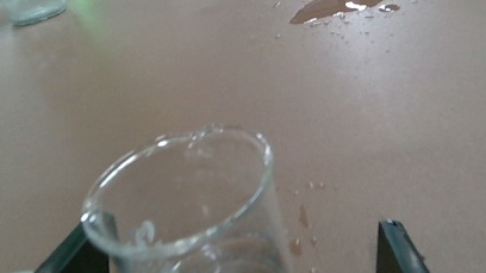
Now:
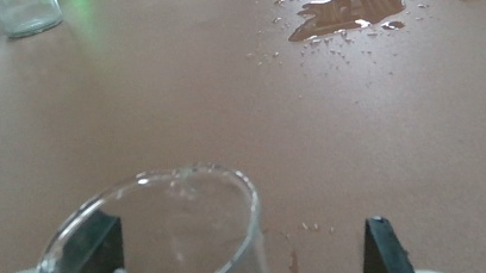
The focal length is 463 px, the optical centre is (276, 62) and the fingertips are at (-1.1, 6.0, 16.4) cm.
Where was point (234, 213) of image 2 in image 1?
[248, 168]
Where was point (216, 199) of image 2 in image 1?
[231, 156]
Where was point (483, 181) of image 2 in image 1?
[471, 142]
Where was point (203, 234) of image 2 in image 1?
[219, 187]
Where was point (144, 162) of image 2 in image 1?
[160, 132]
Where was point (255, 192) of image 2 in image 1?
[268, 147]
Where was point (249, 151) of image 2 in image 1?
[257, 122]
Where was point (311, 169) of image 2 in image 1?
[315, 136]
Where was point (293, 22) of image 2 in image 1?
[293, 6]
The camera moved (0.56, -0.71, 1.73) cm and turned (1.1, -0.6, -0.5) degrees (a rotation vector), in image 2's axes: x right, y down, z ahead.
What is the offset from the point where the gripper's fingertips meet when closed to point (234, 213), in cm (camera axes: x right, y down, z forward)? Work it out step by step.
Same point in image 1: (248, 168)
Lens distortion: small
Without the rotation = (248, 168) rotated by (-1.1, 0.6, 0.5) degrees = (252, 177)
Shift in y = 177 - 213 = -36 px
Pixels from centre = 177 - 62 = 115 px
Depth = (focal length * move down - pixels from centre * move ahead) / shift = (463 * (-0.71) - 115 * 1.73) / (-36) = (-328.73 - 198.95) / (-36) = -527.68 / (-36) = 14.7 cm
Right of the camera = (x - centre x) * depth / focal length = (234 - 276) * 14.7 / 463 = -1.3 cm
Down from the camera = (y - centre y) * depth / focal length = (213 - 62) * 14.7 / 463 = 4.8 cm
From the fingertips = (right, down, depth) - fingertips = (-1.3, 4.8, 14.7) - (-1.1, 6.0, 16.4) = (-0.2, -1.2, -1.7) cm
Would the fingertips close on that exact spot? maybe
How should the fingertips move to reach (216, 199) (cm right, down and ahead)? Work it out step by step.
Same point in image 1: (231, 156)
Lens distortion: small
Without the rotation = (231, 156) rotated by (-1.1, 0.6, 0.5) degrees = (235, 165)
Shift in y = 165 - 199 = -34 px
Pixels from centre = 165 - 62 = 103 px
Depth = (focal length * move down - pixels from centre * move ahead) / shift = (463 * (-0.71) - 103 * 1.73) / (-34) = (-328.73 - 178.19) / (-34) = -506.92 / (-34) = 14.9 cm
Right of the camera = (x - centre x) * depth / focal length = (216 - 276) * 14.9 / 463 = -1.9 cm
Down from the camera = (y - centre y) * depth / focal length = (199 - 62) * 14.9 / 463 = 4.4 cm
From the fingertips = (right, down, depth) - fingertips = (-1.9, 4.4, 14.9) - (-1.1, 6.0, 16.4) = (-0.8, -1.6, -1.5) cm
Would the fingertips close on that exact spot? maybe
